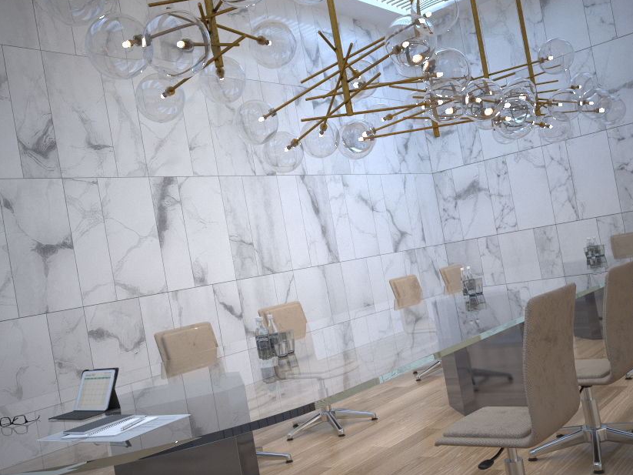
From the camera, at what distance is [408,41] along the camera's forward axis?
3.64 metres

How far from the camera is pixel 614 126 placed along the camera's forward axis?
392 inches

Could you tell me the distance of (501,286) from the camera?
5412mm

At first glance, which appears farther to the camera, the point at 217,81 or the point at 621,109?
the point at 621,109

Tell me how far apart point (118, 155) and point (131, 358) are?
6.85 feet

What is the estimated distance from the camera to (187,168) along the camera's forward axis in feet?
25.5

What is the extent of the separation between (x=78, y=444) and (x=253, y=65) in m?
7.37

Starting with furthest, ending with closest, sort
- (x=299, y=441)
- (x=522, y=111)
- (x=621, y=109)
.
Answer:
1. (x=621, y=109)
2. (x=299, y=441)
3. (x=522, y=111)

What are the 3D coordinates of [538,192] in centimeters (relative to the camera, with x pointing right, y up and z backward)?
(351, 72, -1076)

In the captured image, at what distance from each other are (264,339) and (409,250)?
783 cm

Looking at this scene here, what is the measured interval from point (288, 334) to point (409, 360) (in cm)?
100

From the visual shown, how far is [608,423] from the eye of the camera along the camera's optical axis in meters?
4.12

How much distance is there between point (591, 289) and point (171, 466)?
271 cm

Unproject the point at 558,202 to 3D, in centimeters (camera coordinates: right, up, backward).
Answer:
(377, 55, -1057)

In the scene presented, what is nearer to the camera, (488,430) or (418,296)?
(488,430)

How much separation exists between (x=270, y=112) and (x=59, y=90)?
11.1ft

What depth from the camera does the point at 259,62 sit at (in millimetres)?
4057

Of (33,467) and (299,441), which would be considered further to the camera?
(299,441)

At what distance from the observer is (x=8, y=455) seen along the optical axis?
2.14m

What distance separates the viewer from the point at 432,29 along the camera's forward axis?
3.68m

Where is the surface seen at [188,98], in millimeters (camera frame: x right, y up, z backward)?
(-1486, 1611, -7962)

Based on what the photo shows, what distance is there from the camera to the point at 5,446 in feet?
7.53

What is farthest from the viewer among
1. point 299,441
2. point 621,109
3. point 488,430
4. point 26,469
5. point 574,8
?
point 574,8
